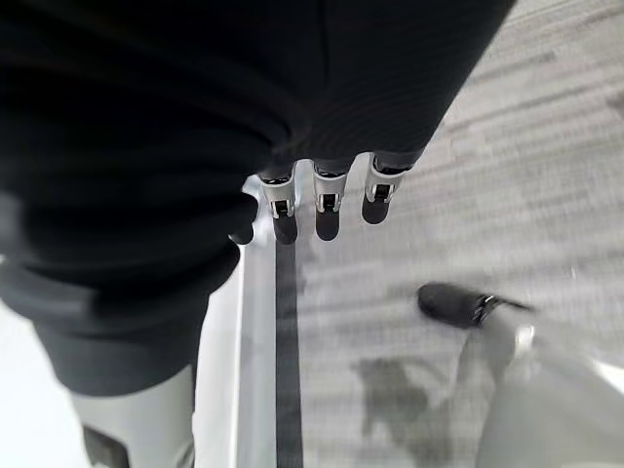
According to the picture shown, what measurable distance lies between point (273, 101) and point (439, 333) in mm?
605

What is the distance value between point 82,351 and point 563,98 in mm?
869

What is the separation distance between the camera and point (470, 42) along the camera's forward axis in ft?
0.210

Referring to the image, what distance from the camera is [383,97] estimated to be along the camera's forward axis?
0.074m

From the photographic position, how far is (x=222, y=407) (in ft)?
1.077

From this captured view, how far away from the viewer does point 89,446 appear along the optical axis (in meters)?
0.065

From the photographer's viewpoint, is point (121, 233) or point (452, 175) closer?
point (121, 233)

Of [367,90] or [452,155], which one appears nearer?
[367,90]

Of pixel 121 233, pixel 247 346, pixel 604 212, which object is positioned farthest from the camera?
pixel 604 212

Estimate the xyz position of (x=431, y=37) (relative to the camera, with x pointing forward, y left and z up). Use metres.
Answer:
(0.061, -0.026, 0.042)

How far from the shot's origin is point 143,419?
2.41 inches

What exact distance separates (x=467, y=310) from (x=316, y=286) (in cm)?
29.2

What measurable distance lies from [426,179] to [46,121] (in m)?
0.704

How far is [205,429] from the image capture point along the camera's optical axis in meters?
0.309

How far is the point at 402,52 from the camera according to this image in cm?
6.3

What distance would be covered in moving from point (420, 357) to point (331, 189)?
1.665 ft

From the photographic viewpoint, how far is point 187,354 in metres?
0.066

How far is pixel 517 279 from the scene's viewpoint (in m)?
0.557

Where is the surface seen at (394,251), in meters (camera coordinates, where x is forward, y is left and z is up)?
(0.638, -0.201, -0.004)

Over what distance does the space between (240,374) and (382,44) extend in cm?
35.6

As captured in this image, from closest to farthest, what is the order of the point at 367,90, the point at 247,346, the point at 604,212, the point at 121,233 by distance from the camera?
the point at 121,233 → the point at 367,90 → the point at 247,346 → the point at 604,212

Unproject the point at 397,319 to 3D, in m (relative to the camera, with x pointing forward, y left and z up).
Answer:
(0.601, -0.195, -0.137)

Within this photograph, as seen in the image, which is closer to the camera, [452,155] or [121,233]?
[121,233]
